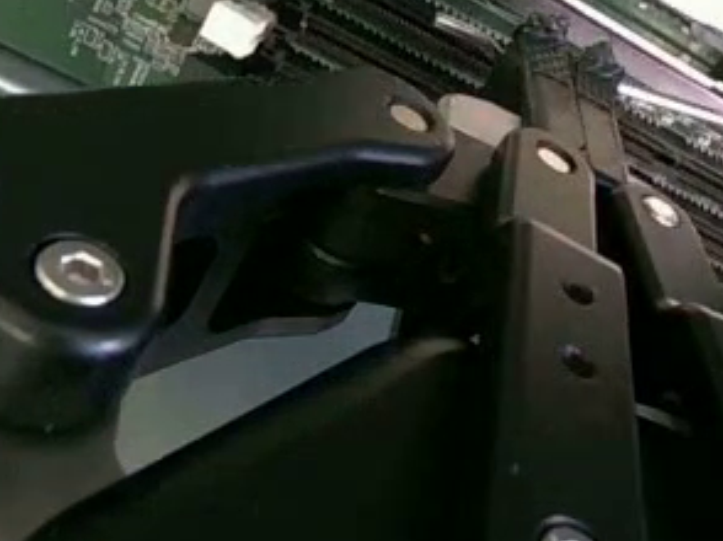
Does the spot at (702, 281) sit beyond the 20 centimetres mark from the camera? No
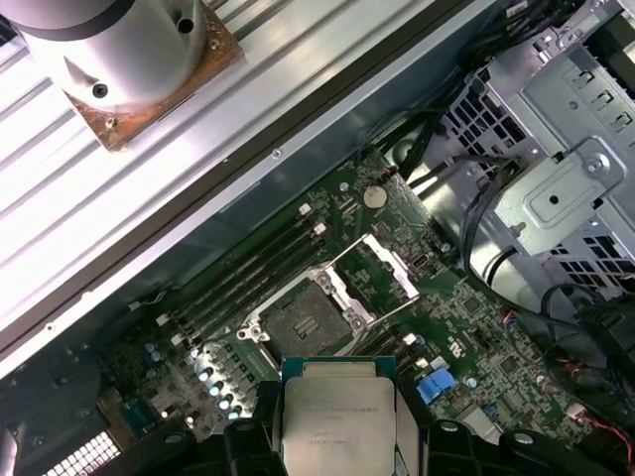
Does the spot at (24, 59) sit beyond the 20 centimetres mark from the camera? Yes
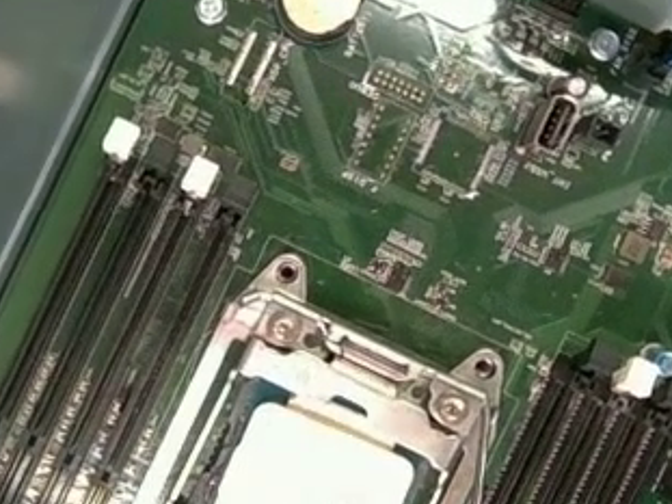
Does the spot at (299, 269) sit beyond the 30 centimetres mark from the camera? No
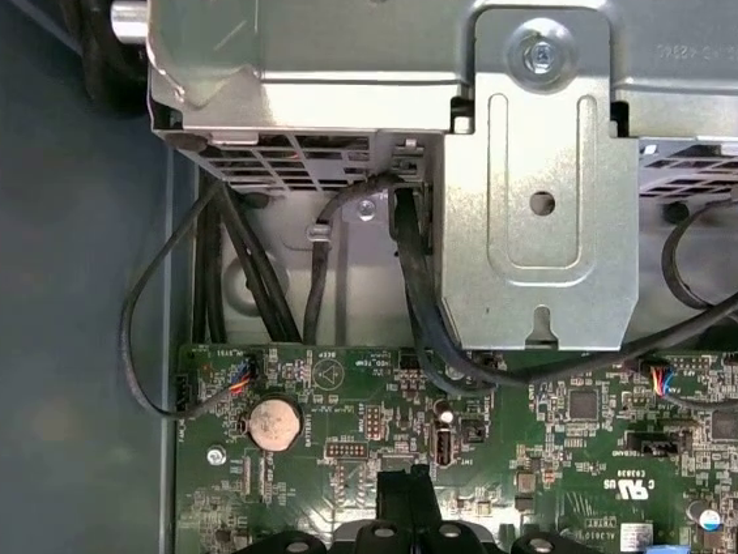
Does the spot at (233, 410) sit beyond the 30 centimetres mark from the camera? No
